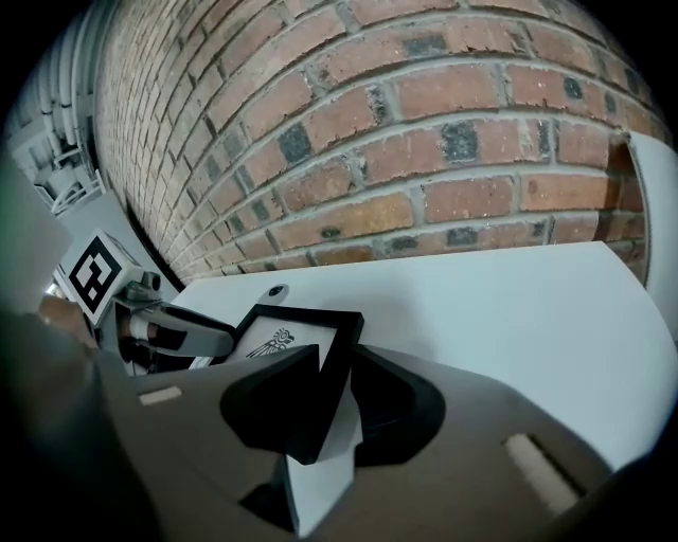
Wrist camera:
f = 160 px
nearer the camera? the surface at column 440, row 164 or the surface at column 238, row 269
the surface at column 440, row 164

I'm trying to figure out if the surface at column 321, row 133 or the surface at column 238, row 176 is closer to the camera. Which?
the surface at column 321, row 133

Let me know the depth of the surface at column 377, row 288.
17 cm

